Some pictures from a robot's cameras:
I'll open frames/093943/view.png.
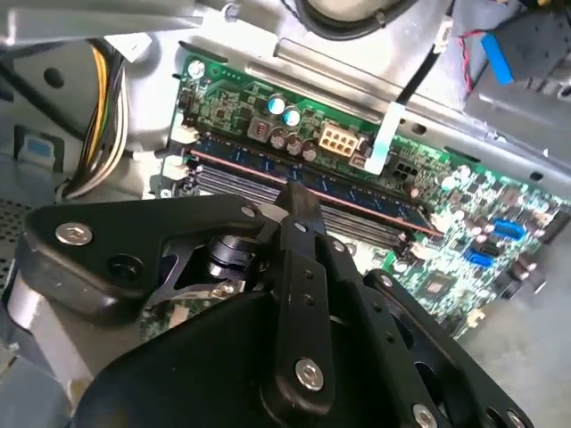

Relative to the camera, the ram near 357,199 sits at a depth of 18cm.
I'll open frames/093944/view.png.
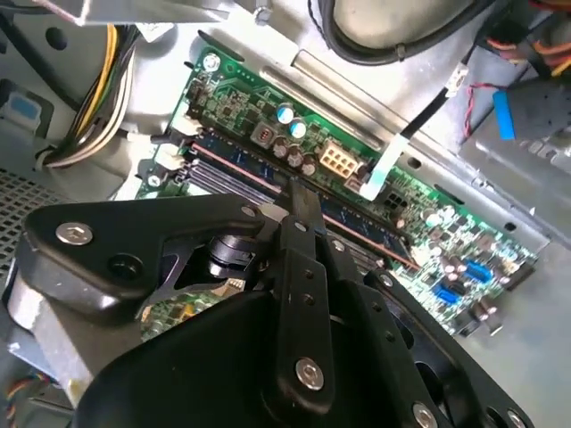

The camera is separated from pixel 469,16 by 16cm.
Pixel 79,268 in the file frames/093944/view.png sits 6cm from the camera.
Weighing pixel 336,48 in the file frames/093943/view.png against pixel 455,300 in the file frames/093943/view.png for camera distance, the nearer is pixel 336,48 in the file frames/093943/view.png.
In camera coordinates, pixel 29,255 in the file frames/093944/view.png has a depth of 6cm.
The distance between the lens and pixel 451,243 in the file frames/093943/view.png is 23cm.
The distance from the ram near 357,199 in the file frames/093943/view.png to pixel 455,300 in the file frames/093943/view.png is 13cm.
